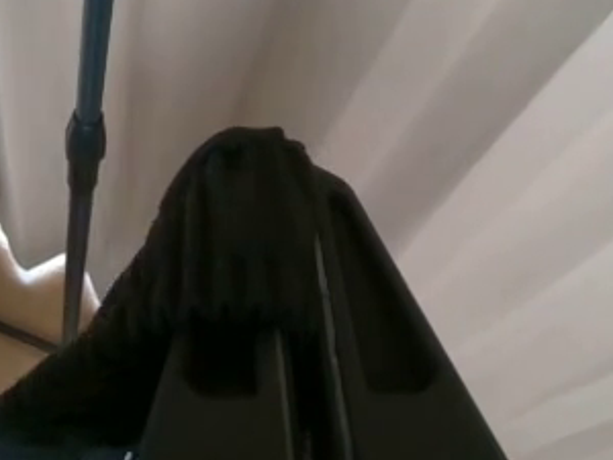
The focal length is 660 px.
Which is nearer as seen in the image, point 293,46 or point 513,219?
point 293,46

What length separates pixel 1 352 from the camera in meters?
1.210

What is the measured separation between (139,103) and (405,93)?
0.319 m

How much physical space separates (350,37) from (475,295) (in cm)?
46.7

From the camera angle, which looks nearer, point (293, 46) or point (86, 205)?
point (86, 205)

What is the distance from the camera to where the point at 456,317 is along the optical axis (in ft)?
3.399

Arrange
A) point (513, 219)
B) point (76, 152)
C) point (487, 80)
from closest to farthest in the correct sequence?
point (76, 152), point (487, 80), point (513, 219)

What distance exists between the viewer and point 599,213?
77.5cm

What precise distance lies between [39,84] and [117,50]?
0.656 ft

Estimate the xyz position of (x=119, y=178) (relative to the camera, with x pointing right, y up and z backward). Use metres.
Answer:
(-0.271, 0.075, -0.949)

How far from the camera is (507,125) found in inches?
26.94

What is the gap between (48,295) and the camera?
1.296 meters

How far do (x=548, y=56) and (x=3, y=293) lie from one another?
1079 mm

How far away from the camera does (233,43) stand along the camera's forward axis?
755 mm

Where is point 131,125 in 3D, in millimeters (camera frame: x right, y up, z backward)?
(-223, 134, -836)

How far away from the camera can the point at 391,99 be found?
0.711 metres

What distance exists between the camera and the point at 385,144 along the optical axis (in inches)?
30.99

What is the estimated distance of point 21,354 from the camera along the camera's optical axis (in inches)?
47.97

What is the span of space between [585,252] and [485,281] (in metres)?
0.146

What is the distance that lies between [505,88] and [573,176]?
5.63 inches

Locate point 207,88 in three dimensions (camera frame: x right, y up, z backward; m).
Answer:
(-0.122, 0.173, -0.810)

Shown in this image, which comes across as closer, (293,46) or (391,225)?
(293,46)

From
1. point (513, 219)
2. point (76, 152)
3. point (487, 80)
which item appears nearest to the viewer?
point (76, 152)
